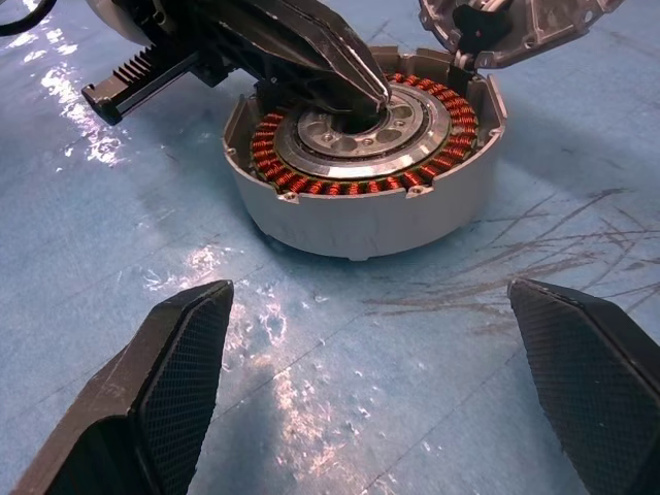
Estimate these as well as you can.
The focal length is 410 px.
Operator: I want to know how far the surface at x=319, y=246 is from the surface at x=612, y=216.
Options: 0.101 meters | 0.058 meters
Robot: 0.101 meters
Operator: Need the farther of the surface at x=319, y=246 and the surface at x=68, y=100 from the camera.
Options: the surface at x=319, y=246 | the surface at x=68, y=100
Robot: the surface at x=68, y=100
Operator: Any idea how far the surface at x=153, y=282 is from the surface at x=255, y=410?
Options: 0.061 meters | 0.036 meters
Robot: 0.061 meters
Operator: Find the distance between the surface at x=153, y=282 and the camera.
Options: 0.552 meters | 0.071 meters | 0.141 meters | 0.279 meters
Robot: 0.141 meters
